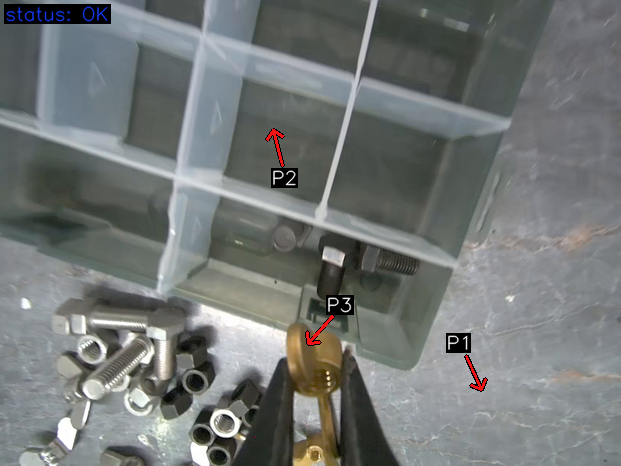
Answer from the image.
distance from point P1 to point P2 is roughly 240 mm
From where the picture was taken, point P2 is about 177 mm away.
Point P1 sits 205 mm from the camera.
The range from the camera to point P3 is 94 mm.
